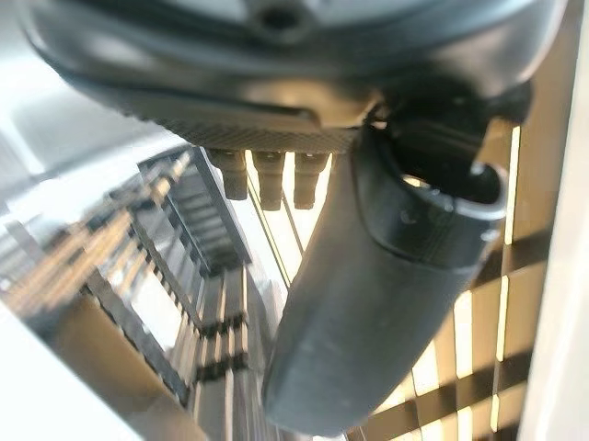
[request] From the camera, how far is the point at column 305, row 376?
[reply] 7.7 cm.
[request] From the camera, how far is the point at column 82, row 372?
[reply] 8.7 cm.
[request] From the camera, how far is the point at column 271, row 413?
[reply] 9.3 cm.
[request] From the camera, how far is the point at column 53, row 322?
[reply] 8.8 cm.
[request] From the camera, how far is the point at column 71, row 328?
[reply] 9.2 cm.
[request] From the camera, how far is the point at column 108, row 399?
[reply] 9.1 cm.
